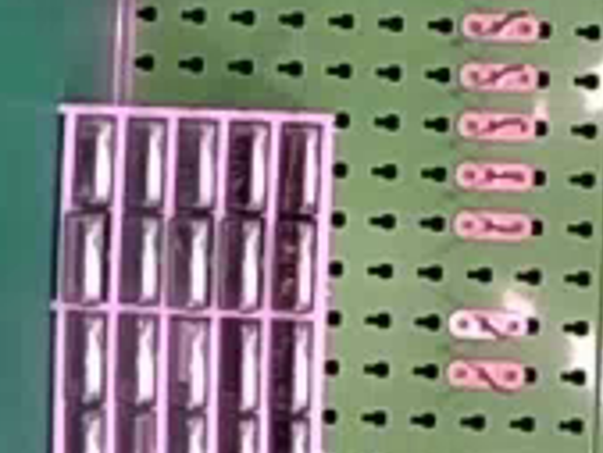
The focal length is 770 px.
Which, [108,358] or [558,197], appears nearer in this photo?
[108,358]

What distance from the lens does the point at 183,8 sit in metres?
0.781

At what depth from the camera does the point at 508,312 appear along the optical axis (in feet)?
2.550

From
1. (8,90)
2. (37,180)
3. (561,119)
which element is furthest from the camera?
(561,119)

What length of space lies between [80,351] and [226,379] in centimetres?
12.3

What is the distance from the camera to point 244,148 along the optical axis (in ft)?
2.121

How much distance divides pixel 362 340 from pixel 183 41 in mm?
355

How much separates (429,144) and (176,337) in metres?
0.316

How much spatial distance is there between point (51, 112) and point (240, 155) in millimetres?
154

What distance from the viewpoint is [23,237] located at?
1.922 ft

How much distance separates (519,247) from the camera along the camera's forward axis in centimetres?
77.4

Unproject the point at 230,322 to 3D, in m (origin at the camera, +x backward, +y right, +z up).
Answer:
(-0.648, -0.058, -0.079)

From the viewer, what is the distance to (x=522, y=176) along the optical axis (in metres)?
0.769

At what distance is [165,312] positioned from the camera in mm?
639

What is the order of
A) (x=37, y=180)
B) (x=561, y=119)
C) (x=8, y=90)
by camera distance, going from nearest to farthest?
(x=8, y=90) < (x=37, y=180) < (x=561, y=119)

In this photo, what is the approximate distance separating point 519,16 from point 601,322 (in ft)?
1.061

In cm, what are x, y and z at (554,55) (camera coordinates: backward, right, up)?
(-76.3, 25.8, 17.4)

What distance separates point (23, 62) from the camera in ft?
1.854

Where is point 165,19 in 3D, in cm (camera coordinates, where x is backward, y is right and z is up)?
(-78.3, -13.7, 21.1)

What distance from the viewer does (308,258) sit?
627 mm

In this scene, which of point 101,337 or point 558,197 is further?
point 558,197

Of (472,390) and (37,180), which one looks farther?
(472,390)

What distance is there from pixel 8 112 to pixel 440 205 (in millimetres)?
419
